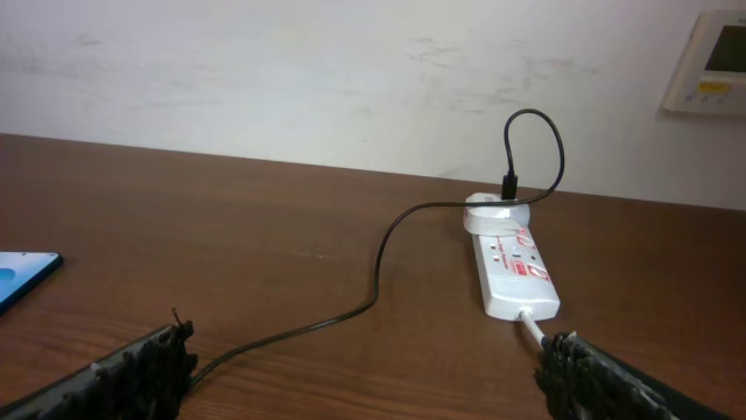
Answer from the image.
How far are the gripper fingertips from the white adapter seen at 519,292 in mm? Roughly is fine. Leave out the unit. 288
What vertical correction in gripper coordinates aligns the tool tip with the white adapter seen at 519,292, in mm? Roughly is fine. 141 down
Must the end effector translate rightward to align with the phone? No
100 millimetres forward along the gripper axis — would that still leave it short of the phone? Yes
